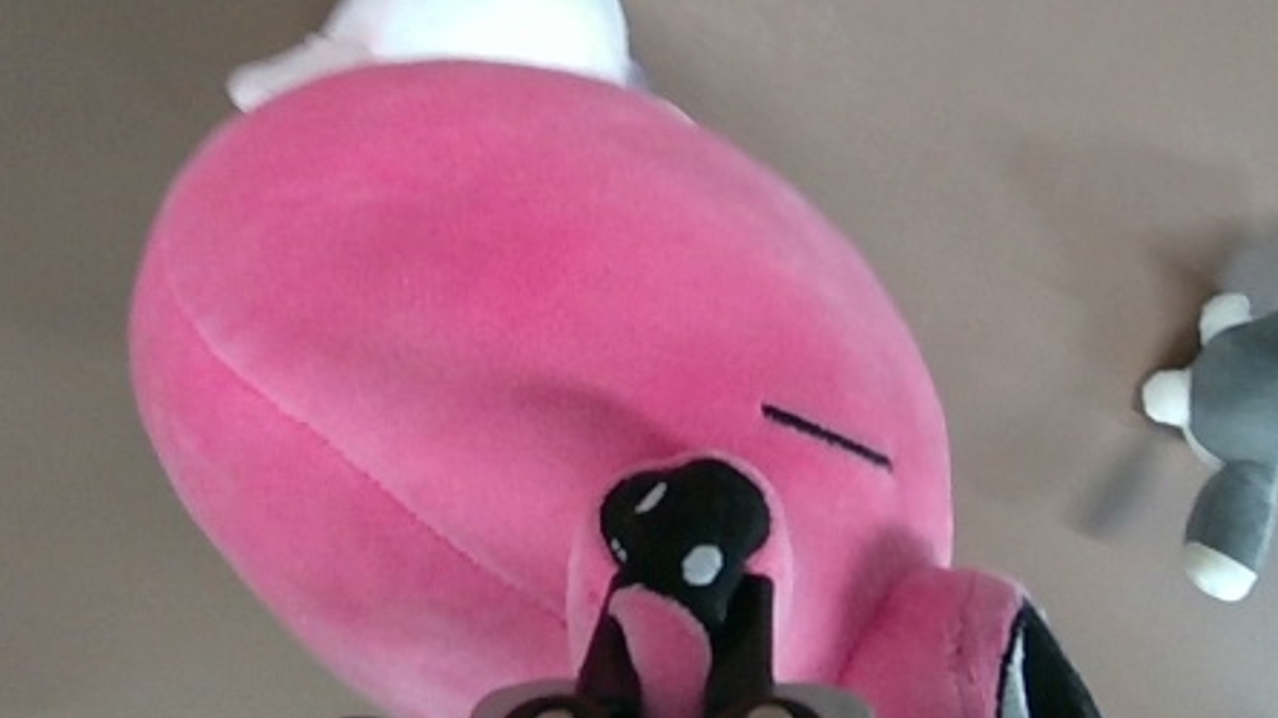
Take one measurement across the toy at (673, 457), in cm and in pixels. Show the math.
Real size ~ 11.4 cm
Endpoints: (309, 642), (909, 339)
Size in pixels = sqrt((909 - 309)**2 + (642 - 339)**2) = 672 px
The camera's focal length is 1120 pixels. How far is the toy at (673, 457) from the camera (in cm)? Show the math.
Depth = focal length * real size / size in pixels = 1120 * 11.4 / 672 = 19.0 cm
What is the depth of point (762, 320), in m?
0.189
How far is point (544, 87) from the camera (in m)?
0.212
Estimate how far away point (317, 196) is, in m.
0.192
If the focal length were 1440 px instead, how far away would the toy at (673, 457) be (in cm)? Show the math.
Depth = focal length * real size / size in pixels = 1440 * 11.4 / 672 = 24.4 cm
